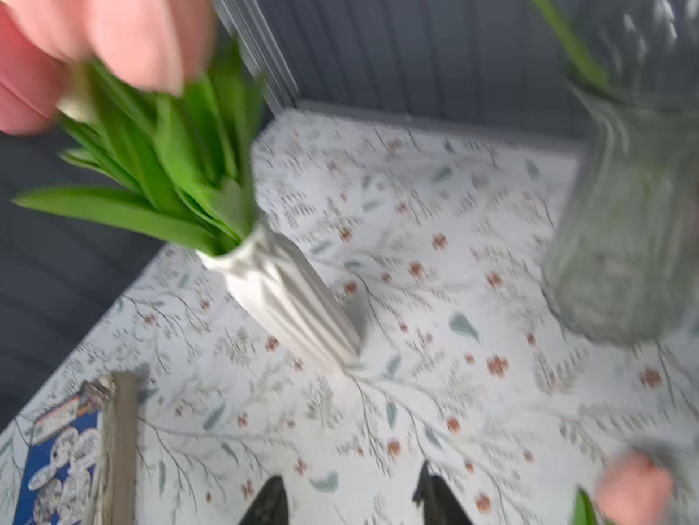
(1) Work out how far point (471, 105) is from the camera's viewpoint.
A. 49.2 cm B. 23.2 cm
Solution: A
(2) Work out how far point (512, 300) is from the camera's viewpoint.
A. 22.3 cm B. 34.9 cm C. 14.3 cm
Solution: B
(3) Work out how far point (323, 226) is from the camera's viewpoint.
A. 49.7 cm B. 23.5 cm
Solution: A
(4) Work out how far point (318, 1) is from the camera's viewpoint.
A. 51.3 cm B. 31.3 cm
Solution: A
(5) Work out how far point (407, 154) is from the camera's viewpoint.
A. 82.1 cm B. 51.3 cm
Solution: B
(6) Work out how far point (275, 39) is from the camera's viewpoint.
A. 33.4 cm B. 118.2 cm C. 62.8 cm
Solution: C
